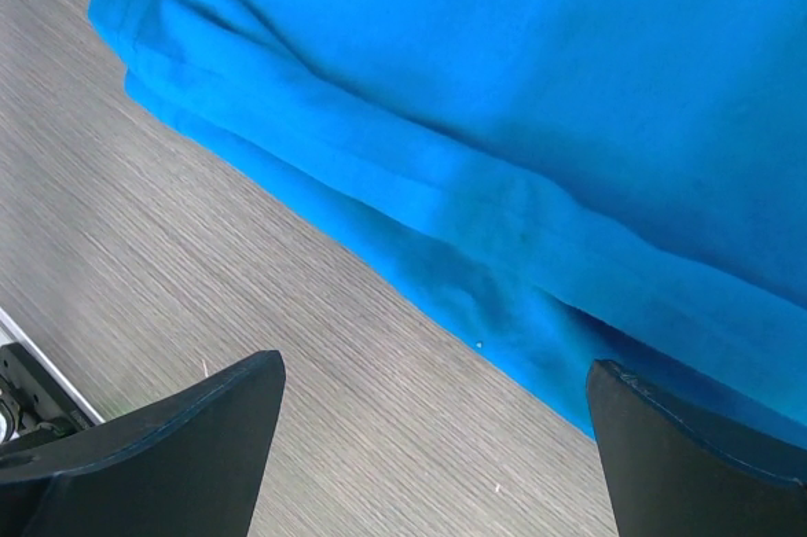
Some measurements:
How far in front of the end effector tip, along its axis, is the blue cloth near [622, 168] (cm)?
5.1

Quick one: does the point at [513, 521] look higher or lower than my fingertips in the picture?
Lower.

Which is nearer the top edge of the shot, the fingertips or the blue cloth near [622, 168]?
The blue cloth near [622, 168].

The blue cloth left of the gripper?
No.

